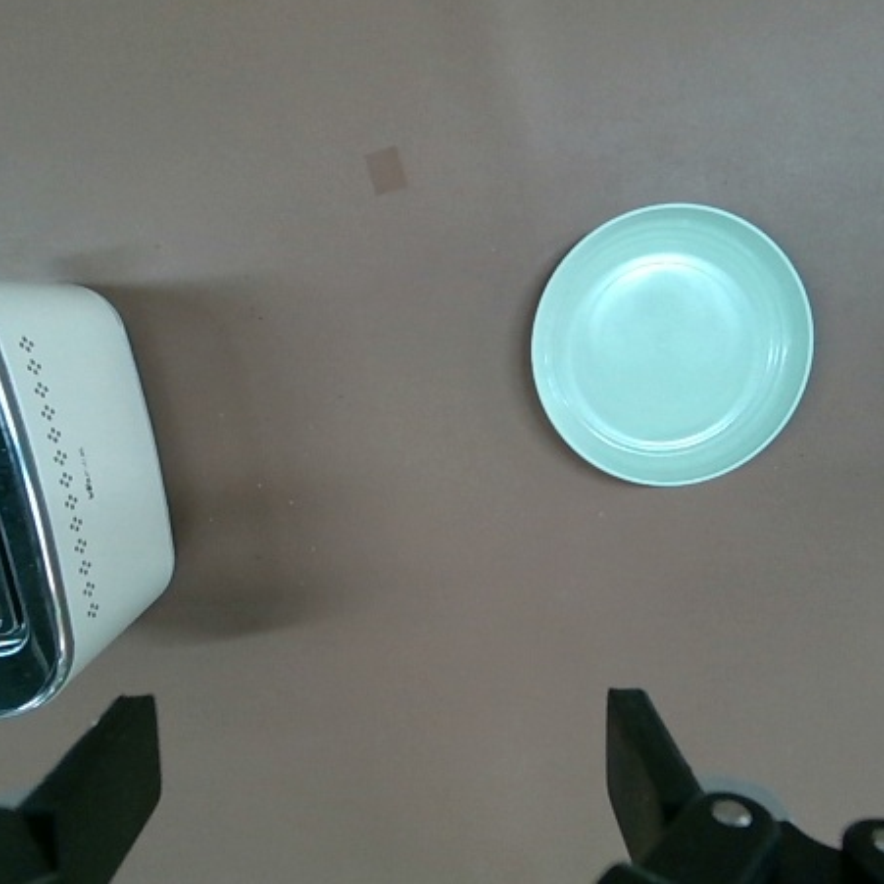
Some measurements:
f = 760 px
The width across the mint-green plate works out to 0.199 m.
